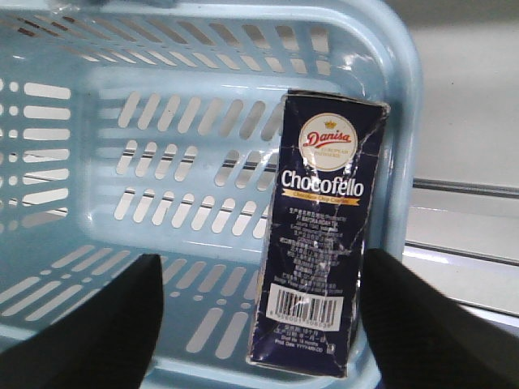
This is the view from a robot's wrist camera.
Question: Estimate the straight-line distance from the gripper tips to the light blue basket.
[A] 0.26m [B] 0.09m [C] 0.15m
Answer: A

